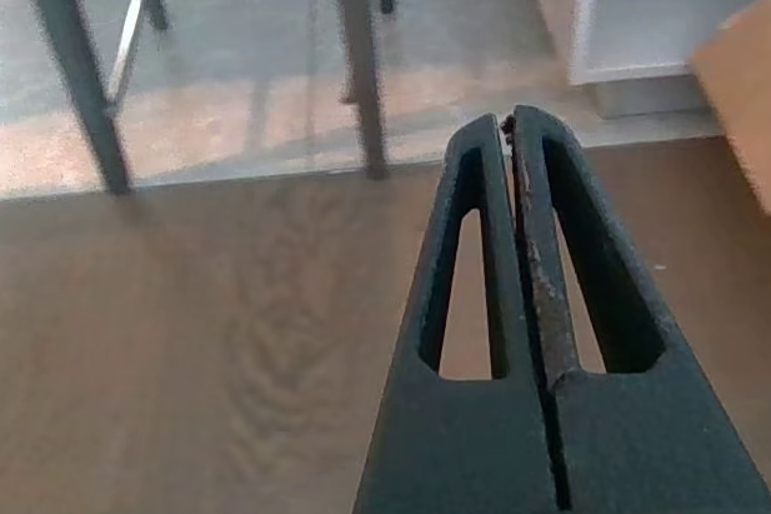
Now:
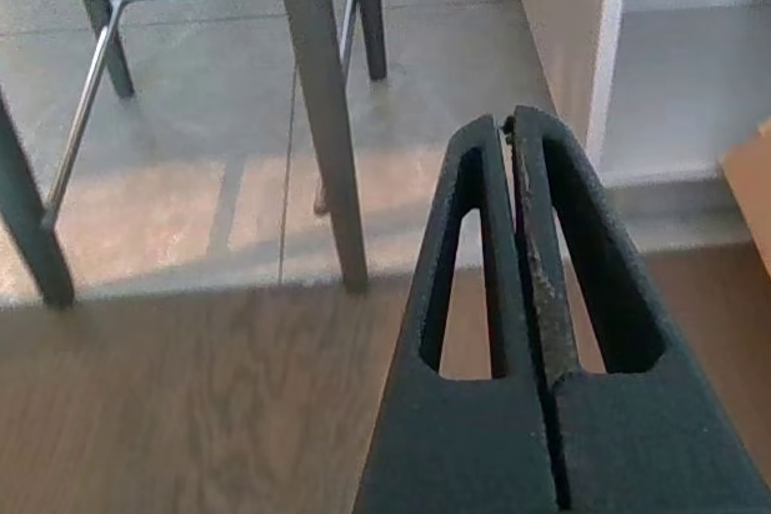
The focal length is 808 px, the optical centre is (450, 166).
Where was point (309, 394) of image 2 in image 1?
[340, 255]
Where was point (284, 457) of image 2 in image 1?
[322, 301]
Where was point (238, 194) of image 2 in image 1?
[267, 105]
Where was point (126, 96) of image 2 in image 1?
[162, 29]
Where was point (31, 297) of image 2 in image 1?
[92, 186]
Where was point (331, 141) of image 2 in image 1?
[360, 33]
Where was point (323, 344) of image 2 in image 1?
[350, 218]
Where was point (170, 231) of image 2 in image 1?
[210, 135]
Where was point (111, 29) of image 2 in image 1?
out of view
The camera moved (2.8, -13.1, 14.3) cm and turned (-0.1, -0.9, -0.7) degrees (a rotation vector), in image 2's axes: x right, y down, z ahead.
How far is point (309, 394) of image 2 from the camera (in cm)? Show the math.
Match in image 1: (340, 255)
Lens distortion: small
Corrected for the turn = (340, 255) rotated by (0.1, 0.9, 0.7) degrees = (352, 252)
Parallax in y = 252 − 394 = -142 px
Pixels from centre = 252 − 166 = 86 px
Depth = (focal length × move down − pixels from centre × move ahead) ÷ parallax = (808 × (-13.1) − 86 × 14.3) ÷ (-142) = (-10584.8 − 1229.8) ÷ (-142) = -11814.6 ÷ (-142) = 83.2 cm
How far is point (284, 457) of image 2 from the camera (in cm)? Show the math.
Match in image 1: (322, 301)
Lens distortion: small
Corrected for the turn = (322, 301) rotated by (0.1, 0.9, 0.7) degrees = (333, 298)
Parallax in y = 298 − 457 = -159 px
Pixels from centre = 298 − 166 = 132 px
Depth = (focal length × move down − pixels from centre × move ahead) ÷ parallax = (808 × (-13.1) − 132 × 14.3) ÷ (-159) = (-10584.8 − 1887.6) ÷ (-159) = -12472.4 ÷ (-159) = 78.4 cm
